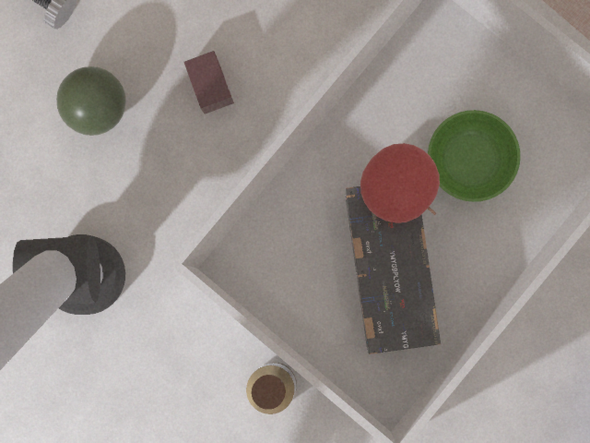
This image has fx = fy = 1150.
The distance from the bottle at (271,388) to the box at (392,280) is 15.1 cm.
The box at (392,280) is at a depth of 106.1 cm.
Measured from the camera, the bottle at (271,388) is 102.0 cm away.
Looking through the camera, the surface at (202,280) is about 102.5 cm away.
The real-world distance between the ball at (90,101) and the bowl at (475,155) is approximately 37.4 cm.
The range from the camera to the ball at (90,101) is 108.2 cm.
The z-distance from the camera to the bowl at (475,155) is 112.4 cm.
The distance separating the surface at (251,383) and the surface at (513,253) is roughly 28.8 cm.
